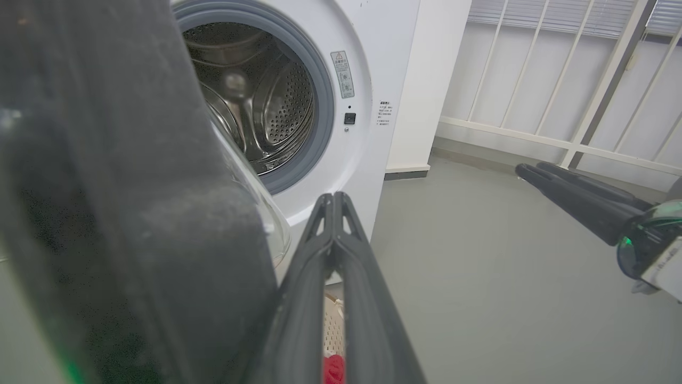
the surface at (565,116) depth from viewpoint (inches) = 65
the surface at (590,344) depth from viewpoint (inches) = 26
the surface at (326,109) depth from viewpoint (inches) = 19
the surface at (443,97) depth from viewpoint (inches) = 50
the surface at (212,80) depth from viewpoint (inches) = 29
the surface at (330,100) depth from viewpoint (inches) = 19
